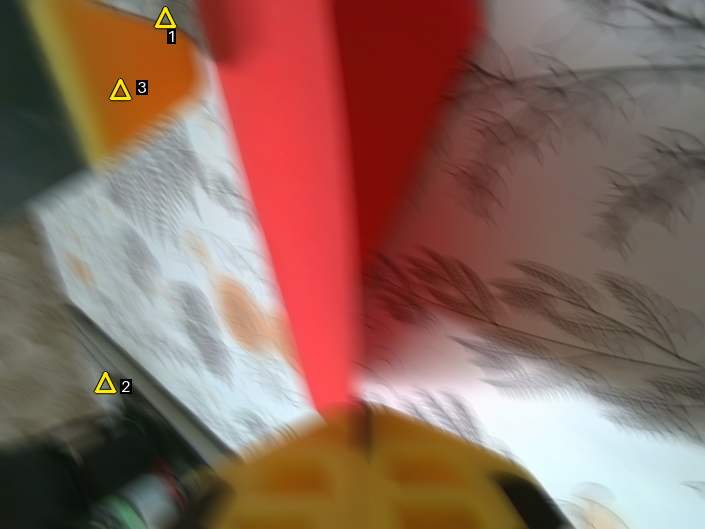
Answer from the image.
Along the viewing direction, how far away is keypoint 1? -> Approximately 171mm.
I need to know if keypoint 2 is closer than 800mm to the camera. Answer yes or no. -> Yes
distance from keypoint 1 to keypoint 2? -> Close to 524mm.
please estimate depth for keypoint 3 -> 94mm or so.
